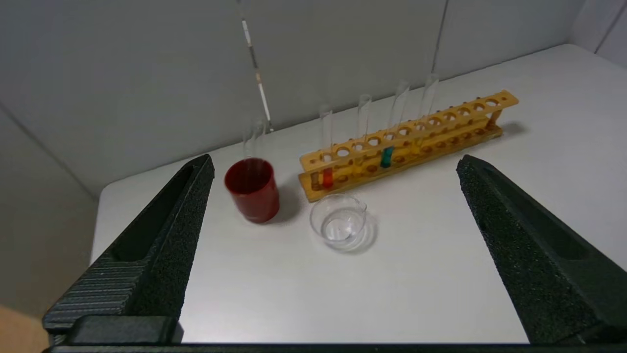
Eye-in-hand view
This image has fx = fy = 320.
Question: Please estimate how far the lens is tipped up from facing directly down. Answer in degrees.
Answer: 40°

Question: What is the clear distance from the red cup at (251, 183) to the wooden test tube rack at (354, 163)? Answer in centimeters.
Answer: 4.6 centimetres

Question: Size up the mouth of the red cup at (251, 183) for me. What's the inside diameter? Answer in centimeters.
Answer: 6.8 centimetres

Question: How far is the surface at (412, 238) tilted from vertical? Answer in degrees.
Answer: 90°

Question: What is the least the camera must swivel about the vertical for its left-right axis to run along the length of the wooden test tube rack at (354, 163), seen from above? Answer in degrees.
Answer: 20°

